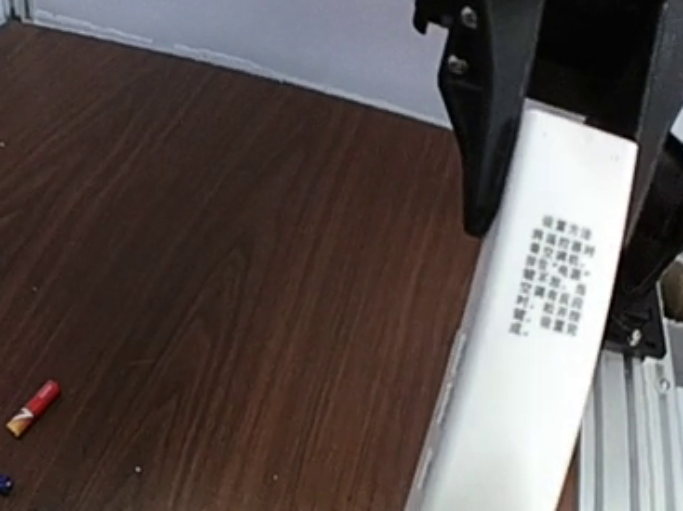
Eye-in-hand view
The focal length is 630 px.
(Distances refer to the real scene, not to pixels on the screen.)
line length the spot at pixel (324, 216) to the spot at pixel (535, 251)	40.3 cm
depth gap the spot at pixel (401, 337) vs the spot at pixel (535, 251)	32.3 cm
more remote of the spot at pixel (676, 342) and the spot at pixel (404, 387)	the spot at pixel (676, 342)
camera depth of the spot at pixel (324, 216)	52.6 cm
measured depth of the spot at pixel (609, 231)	12.9 cm
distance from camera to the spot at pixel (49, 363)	38.1 cm
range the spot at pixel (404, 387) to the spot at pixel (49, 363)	24.1 cm
